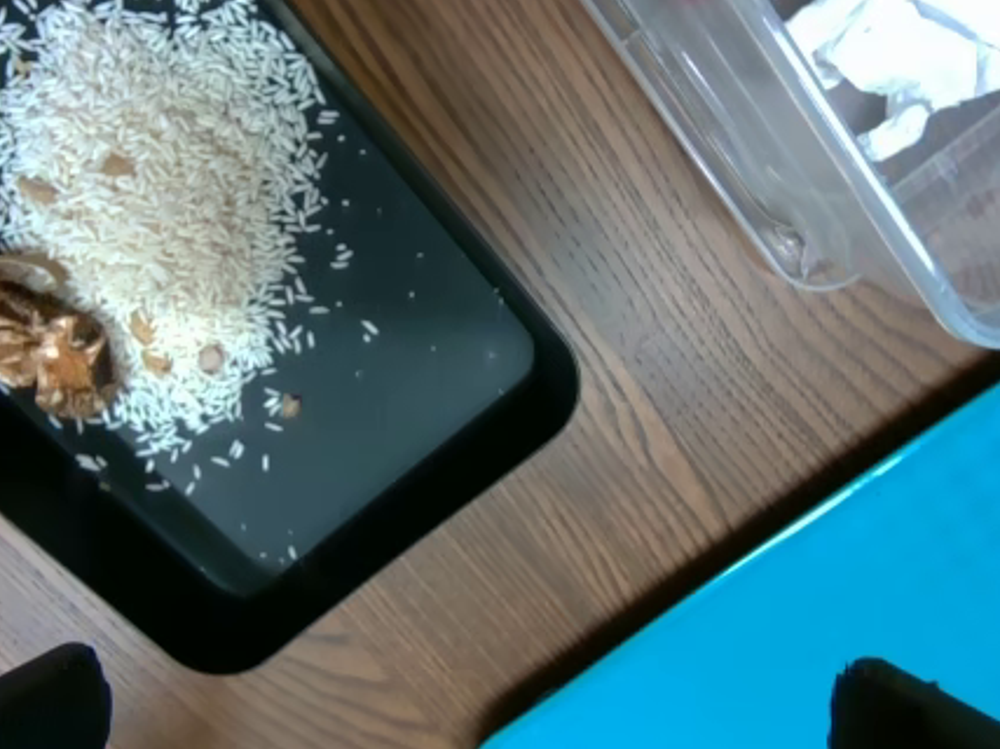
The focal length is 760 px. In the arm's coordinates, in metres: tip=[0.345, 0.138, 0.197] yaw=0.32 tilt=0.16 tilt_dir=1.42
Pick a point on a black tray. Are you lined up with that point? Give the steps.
Black tray: at (436, 403)
Spot straight below the gripper: (435, 342)
Error right in the picture ≈ 0.000 m
Error up in the picture ≈ -0.024 m
Picture right, in the arm's axes = (cos(yaw), sin(yaw)) = (cos(0.32), sin(0.32)) = (0.949, 0.315)
Picture up, in the arm's axes = (-sin(yaw), cos(yaw)) = (-0.315, 0.949)
Move = error right * picture right + error up * picture up = 0.000 * (0.949, 0.315) + (-0.024) * (-0.315, 0.949) = (0.008, -0.023) m
New position = tip + move = (0.345, 0.138) + (0.008, -0.023) = (0.353, 0.115) m
Length of the move = sqrt(0.008^2 + (-0.023)^2) = 0.024 m
Lined up (within 0.02 m)? 0.024 >= 0.02, so no
